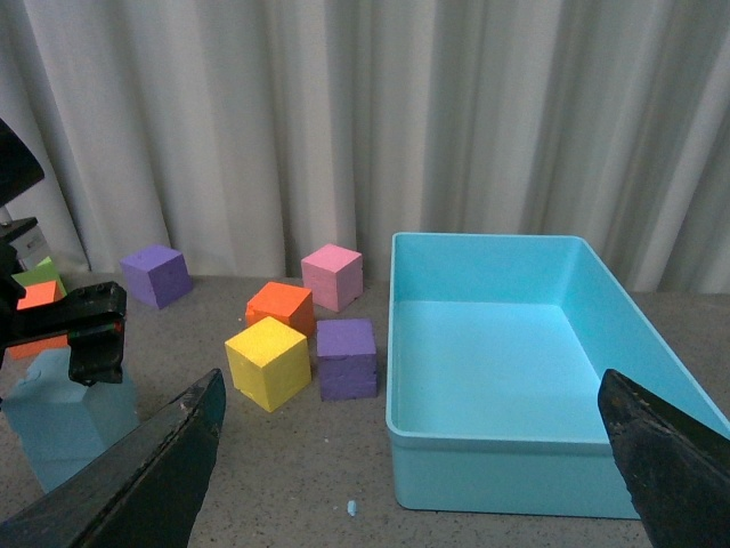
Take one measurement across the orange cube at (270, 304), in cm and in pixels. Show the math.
True span ≈ 7.6 cm
Edges: (248, 301), (312, 312)
Span in the image = sqrt((312 - 248)^2 + (312 - 301)^2) = 65 px
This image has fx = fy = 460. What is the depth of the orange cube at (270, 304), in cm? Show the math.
Distance from the camera = focal length * true span / span in the image = 460 * 7.6 / 65 = 53.8 cm
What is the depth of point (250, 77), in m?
0.572
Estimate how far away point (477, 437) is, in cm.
30.8
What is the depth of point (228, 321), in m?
0.600
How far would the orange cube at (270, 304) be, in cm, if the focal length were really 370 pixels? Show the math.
Distance from the camera = focal length * true span / span in the image = 370 * 7.6 / 65 = 43.3 cm
